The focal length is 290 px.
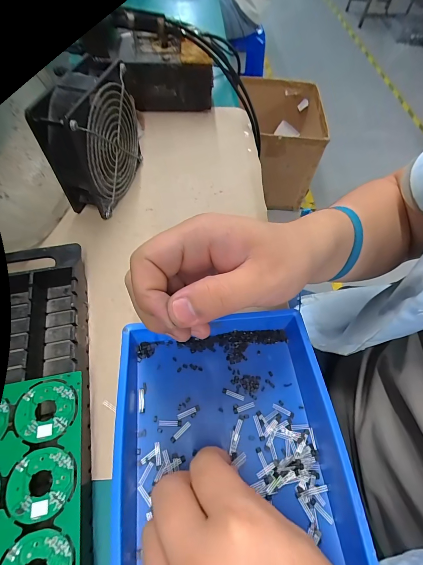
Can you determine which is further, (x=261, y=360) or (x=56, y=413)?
(x=261, y=360)

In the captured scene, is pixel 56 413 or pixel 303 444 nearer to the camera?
pixel 56 413

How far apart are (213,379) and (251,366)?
3.6 centimetres

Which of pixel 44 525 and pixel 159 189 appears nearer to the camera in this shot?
pixel 44 525

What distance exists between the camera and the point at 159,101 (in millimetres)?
430

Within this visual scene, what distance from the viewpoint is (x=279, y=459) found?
215mm

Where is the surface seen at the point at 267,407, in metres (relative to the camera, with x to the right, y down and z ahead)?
(0.046, 0.102, 0.234)

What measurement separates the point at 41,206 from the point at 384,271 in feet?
1.335

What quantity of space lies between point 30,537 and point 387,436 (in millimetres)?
274

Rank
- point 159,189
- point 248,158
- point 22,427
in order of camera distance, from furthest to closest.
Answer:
point 248,158
point 159,189
point 22,427

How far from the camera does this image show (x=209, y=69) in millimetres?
403

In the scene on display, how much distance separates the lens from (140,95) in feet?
1.383

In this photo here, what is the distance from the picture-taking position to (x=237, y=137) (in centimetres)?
42.8

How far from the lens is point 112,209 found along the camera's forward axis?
0.337m

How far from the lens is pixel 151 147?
0.414m

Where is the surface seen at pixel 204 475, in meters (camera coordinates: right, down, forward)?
(-0.004, 0.107, 0.158)

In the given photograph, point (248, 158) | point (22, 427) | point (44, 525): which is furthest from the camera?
point (248, 158)

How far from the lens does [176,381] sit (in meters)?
0.242

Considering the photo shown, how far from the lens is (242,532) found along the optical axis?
12.3 centimetres

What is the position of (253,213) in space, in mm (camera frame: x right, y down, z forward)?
(54, -89, 364)

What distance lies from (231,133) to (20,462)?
0.452m

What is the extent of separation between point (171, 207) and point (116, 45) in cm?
25.0

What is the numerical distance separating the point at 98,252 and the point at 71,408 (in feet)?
0.542
